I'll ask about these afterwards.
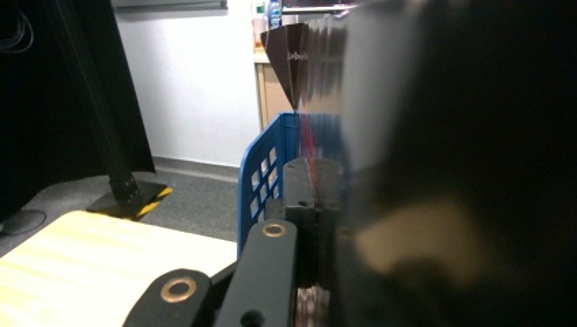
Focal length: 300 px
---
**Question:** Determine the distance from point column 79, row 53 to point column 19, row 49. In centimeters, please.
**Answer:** Approximately 20.0 centimeters.

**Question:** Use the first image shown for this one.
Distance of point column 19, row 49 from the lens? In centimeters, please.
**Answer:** Approximately 117.8 centimeters.

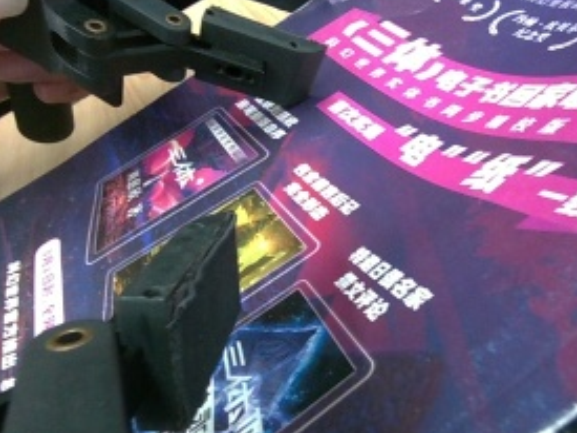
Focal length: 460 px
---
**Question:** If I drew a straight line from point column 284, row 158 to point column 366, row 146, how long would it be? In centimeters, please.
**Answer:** Approximately 2.7 centimeters.

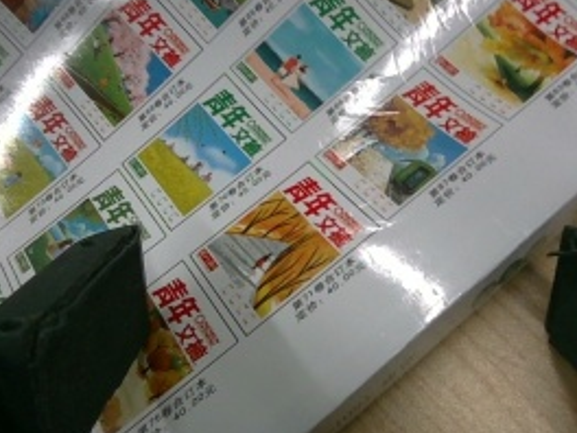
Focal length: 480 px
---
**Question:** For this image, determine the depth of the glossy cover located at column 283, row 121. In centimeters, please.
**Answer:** Approximately 12.0 centimeters.

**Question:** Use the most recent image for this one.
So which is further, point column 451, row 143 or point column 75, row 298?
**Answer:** Point column 451, row 143.

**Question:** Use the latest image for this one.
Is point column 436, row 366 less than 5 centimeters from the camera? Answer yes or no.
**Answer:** No.

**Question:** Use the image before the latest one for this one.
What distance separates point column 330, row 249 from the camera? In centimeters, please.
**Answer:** Approximately 11.6 centimeters.

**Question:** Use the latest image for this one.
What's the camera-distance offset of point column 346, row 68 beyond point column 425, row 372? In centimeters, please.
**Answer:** Approximately 2.6 centimeters.

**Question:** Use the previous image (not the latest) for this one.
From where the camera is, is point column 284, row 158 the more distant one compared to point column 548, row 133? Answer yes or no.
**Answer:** Yes.

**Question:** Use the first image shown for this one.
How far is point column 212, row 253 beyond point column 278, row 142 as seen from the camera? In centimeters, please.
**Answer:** Approximately 24.0 centimeters.

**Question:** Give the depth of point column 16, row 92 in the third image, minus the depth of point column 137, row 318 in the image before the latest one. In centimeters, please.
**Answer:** 7.6 centimeters.

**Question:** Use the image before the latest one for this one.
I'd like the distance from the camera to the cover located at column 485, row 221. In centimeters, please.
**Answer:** Approximately 9.8 centimeters.

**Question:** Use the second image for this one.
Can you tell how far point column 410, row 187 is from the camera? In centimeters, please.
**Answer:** Approximately 11.6 centimeters.

